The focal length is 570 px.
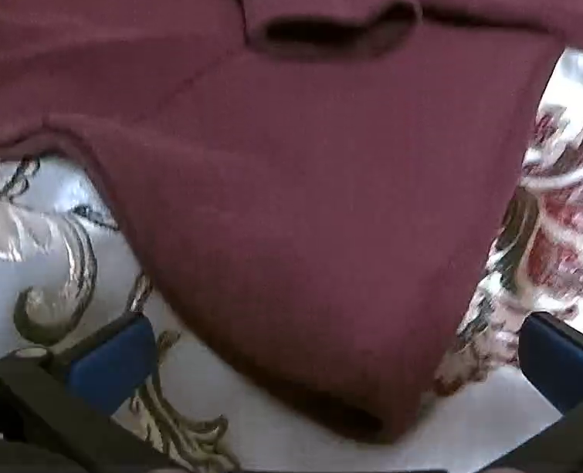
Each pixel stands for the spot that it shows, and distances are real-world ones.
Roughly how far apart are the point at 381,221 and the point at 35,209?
123mm

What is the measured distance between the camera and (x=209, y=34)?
250 millimetres

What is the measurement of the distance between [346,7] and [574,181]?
0.455 feet

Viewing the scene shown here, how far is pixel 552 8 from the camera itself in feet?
0.894

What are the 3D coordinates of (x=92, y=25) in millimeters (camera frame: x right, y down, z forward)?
(-93, -94, 241)

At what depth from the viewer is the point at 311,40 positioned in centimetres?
25.7

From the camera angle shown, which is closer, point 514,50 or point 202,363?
point 202,363

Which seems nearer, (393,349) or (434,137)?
(393,349)

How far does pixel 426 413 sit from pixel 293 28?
0.605ft

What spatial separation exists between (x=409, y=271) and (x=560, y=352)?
87 millimetres

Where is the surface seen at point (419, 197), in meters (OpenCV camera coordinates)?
(0.048, -0.014, 0.213)

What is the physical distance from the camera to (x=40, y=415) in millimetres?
73

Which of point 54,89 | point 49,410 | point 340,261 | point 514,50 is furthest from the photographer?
point 514,50

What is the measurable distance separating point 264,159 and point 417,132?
0.213 feet

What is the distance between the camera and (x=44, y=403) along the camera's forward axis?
0.076m

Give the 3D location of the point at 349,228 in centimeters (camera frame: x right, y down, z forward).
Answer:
(2.0, -0.3, 20.3)

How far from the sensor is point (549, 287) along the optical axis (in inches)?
7.70

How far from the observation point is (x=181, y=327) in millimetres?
171

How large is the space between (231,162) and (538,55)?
0.167 m

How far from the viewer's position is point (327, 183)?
21.3 centimetres

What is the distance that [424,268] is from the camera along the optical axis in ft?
0.643

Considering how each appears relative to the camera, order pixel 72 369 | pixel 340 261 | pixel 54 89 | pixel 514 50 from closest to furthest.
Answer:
1. pixel 72 369
2. pixel 340 261
3. pixel 54 89
4. pixel 514 50
